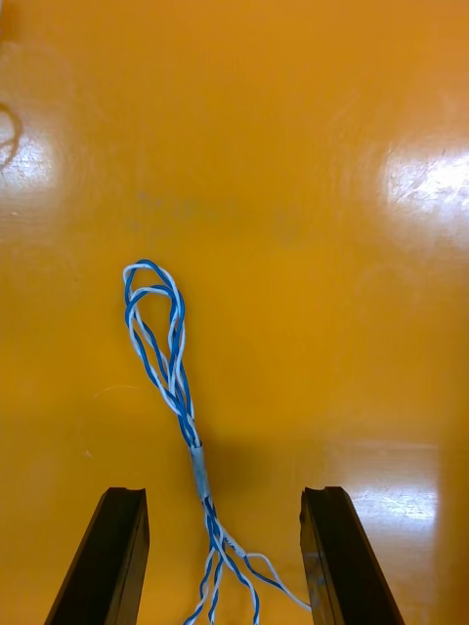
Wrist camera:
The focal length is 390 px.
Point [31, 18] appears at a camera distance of 9.5cm.
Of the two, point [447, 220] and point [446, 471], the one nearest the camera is point [447, 220].
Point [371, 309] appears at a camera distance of 11.6cm.
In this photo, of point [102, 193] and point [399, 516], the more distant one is point [399, 516].
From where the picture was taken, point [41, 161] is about 10.4cm away.
